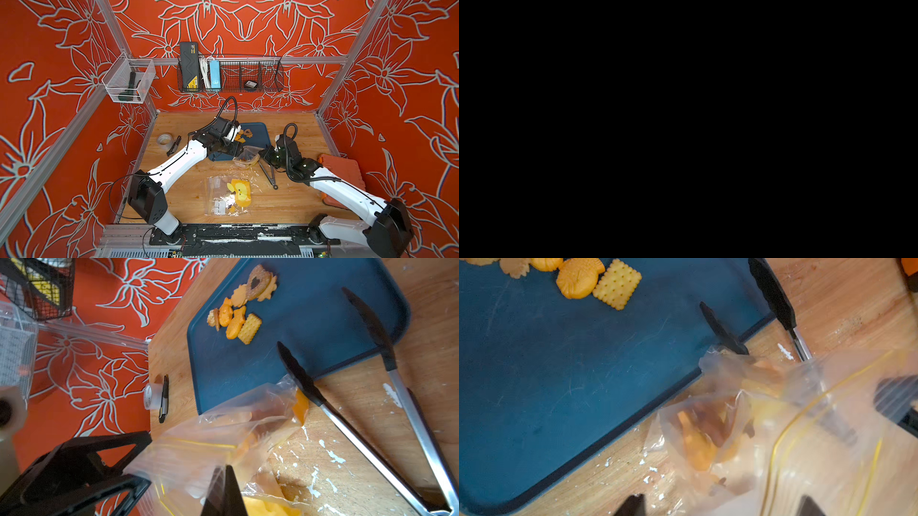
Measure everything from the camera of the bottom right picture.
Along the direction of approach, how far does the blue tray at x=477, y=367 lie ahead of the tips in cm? 14 centimeters.
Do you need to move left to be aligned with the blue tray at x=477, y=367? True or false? True.
